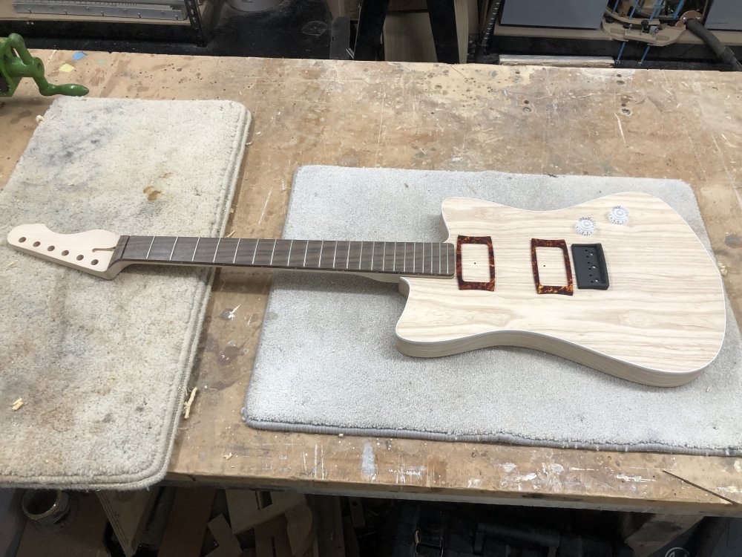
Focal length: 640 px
Q1. From this vantage point, how far off is the rosewood fretboard? Answer in cm.
A1. 87.5 centimeters

Q2. depth check: the spot at (179, 178) beyond the black bridge plate?
A2. yes

Q3. Between the spot at (530, 142) and the guitar headstock, what's closest to the camera?
A3. the guitar headstock

Q4. Distance of the spot at (112, 212) from the lens? Answer in cm.
A4. 95.1 centimeters

Q5. Tell me how far into the scene the tortoiseshell pickup ring at (536, 267) sits, measured from the camera. Answer in cm.
A5. 84.3 centimeters

Q6. From the camera's point of view, is the spot at (462, 385) more than 50 centimeters away?
A6. yes

